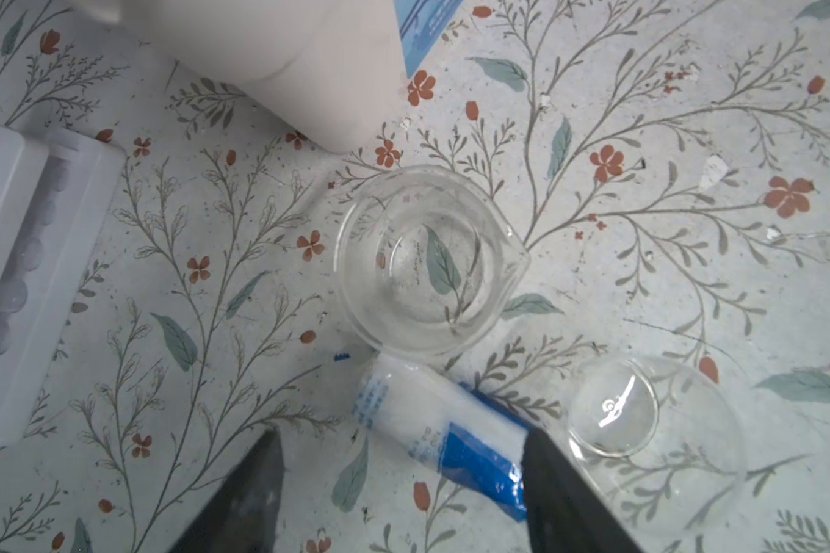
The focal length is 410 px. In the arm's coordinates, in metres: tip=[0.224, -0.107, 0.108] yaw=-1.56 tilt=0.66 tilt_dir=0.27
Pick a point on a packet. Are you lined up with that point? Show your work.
Packet: pixel (423, 424)
Where the gripper would land if lowered vertically: (433, 386)
Error right in the image ≈ -0.004 m
Error up in the image ≈ -0.013 m
Image right, in the arm's axes = (cos(yaw), sin(yaw)) = (cos(-1.56), sin(-1.56)) = (0.011, -1.000)
Image up, in the arm's axes = (-sin(yaw), cos(yaw)) = (1.000, 0.011)
Move = error right × image right + error up × image up = -0.004 × (0.011, -1.000) + (-0.013) × (1.000, 0.011) = (-0.013, 0.004) m
Target = tip + move = (0.224, -0.107) + (-0.013, 0.004) = (0.211, -0.103) m
Distance to move = √((-0.013)² + 0.004²) = 0.014 m
Lined up (within 0.02 m)? 0.014 < 0.02, so yes
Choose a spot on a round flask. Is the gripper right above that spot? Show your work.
Round flask: pixel (656, 448)
Where the gripper would land if lowered vertically: (433, 386)
Error right in the image ≈ 0.091 m
Error up in the image ≈ -0.026 m
Image right, in the arm's axes = (cos(yaw), sin(yaw)) = (cos(-1.56), sin(-1.56)) = (0.011, -1.000)
Image up, in the arm's axes = (-sin(yaw), cos(yaw)) = (1.000, 0.011)
Move = error right × image right + error up × image up = 0.091 × (0.011, -1.000) + (-0.026) × (1.000, 0.011) = (-0.025, -0.091) m
Target = tip + move = (0.224, -0.107) + (-0.025, -0.091) = (0.199, -0.198) m
Distance to move = √((-0.025)² + (-0.091)²) = 0.094 m
Lined up (within 0.02 m)? 0.094 ≥ 0.02, so no
